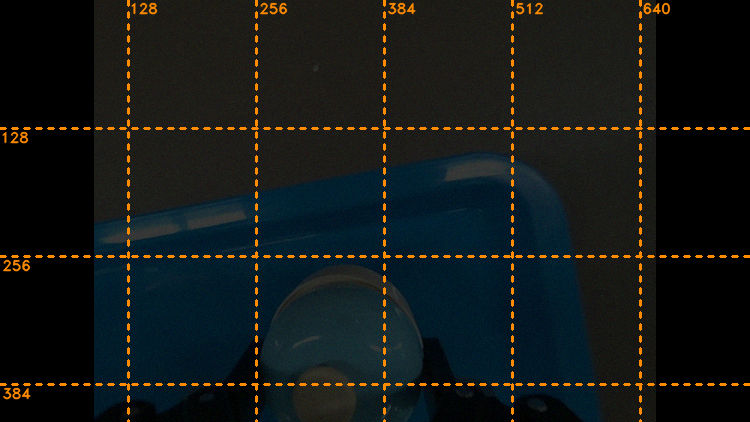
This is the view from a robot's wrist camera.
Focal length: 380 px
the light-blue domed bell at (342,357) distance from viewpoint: 117 mm
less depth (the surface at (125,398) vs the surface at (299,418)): The surface at (299,418)
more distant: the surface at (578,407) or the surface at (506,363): The surface at (506,363)
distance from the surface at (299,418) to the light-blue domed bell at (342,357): 24 mm
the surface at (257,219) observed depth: 166 mm
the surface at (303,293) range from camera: 140 mm
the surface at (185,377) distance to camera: 202 mm
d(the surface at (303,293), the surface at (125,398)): 148 mm
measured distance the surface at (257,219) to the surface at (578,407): 162 mm
